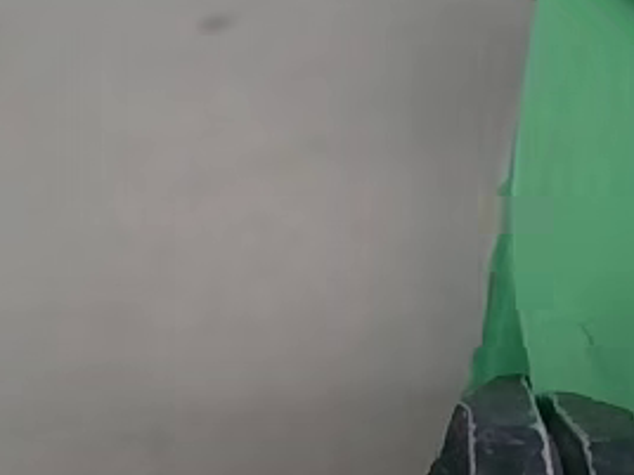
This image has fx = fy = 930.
**Question:** Give me the depth of the spot at (325, 194).
[a] 88 millimeters [b] 270 millimeters [c] 186 millimeters [d] 128 millimeters
**Answer:** d

**Question:** Distance to the spot at (455, 107) exceeds distance to the spot at (211, 424) by how much?
[a] 55 millimeters [b] 26 millimeters
**Answer:** b

**Question:** How much distance separates the camera from the spot at (204, 417)?
[a] 232 millimeters [b] 495 millimeters [c] 109 millimeters
**Answer:** c

